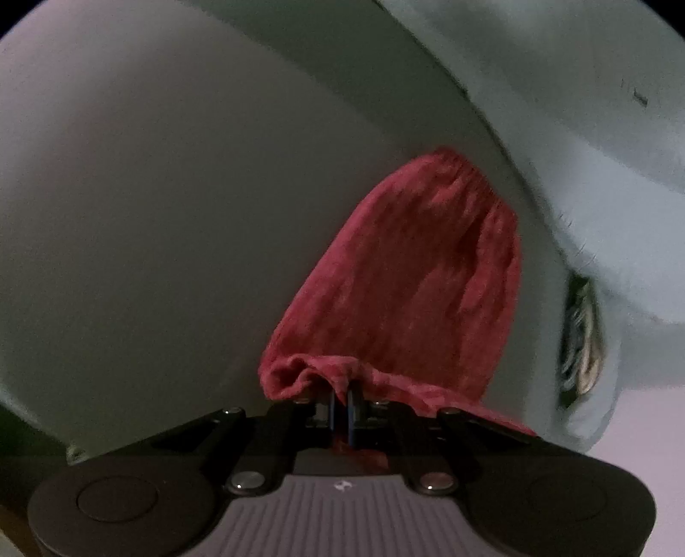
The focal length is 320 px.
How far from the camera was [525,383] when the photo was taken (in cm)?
45.0

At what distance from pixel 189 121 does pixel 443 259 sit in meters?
0.242

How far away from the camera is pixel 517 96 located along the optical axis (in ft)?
1.259

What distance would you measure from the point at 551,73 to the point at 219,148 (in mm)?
488

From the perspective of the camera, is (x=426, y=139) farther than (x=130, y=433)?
Yes

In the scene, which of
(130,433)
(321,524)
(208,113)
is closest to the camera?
(321,524)

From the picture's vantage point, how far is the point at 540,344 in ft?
1.617

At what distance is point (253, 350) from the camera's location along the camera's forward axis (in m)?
0.212

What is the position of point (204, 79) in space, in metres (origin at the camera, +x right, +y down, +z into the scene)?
(-0.114, -0.185, 0.194)

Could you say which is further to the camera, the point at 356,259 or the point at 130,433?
the point at 356,259

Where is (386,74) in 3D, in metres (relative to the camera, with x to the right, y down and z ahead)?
(0.053, -0.284, 0.317)

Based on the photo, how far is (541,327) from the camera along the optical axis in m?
0.500

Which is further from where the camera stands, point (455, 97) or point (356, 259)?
point (455, 97)

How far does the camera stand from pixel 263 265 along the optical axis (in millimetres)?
220

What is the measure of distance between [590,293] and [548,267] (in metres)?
0.175

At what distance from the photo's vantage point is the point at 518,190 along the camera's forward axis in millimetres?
490

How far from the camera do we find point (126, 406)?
0.520ft

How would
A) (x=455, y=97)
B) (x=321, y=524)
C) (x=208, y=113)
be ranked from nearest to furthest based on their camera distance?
1. (x=321, y=524)
2. (x=208, y=113)
3. (x=455, y=97)

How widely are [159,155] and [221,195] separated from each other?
5.6 centimetres

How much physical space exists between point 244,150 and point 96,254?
0.132 metres

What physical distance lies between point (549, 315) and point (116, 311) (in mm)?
654

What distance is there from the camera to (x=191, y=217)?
7.54 inches

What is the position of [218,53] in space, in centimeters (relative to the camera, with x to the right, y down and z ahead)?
(-11.0, -22.1, 19.9)
